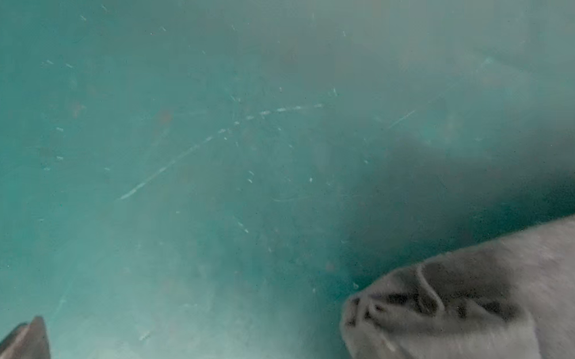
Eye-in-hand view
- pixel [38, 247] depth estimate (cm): 23.0
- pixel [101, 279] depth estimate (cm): 23.1
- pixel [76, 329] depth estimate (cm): 22.9
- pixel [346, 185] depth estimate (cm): 24.1
